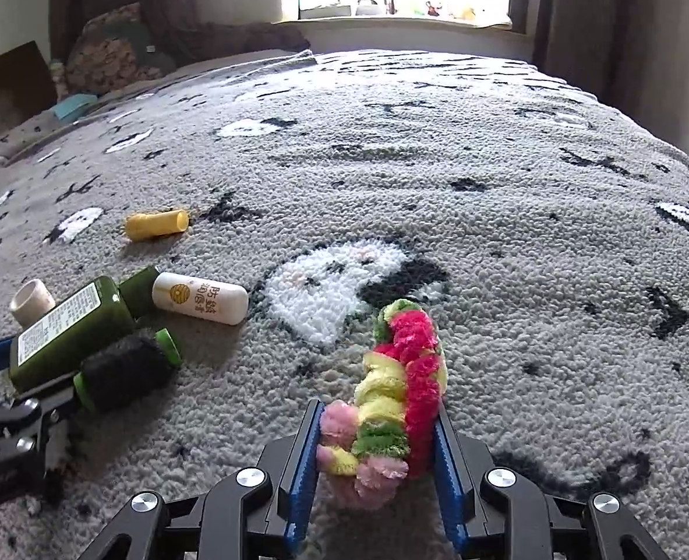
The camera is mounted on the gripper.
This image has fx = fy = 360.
pixel of the fluffy multicoloured scrunchie: (396, 401)
